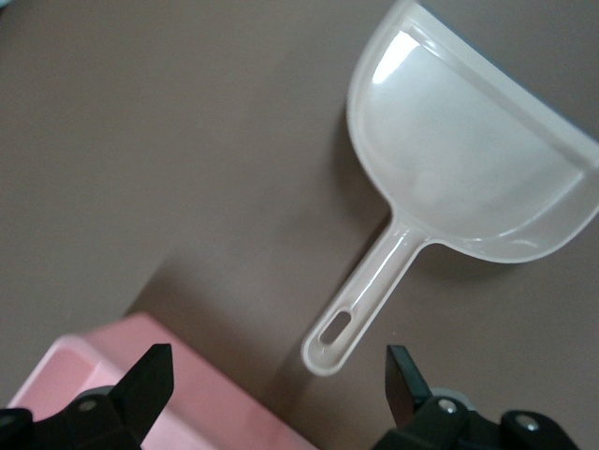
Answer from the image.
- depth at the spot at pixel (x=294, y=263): 334 mm
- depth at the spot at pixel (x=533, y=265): 325 mm
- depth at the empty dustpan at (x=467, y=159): 320 mm
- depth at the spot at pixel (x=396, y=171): 323 mm
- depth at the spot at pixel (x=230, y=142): 332 mm
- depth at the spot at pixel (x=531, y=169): 318 mm
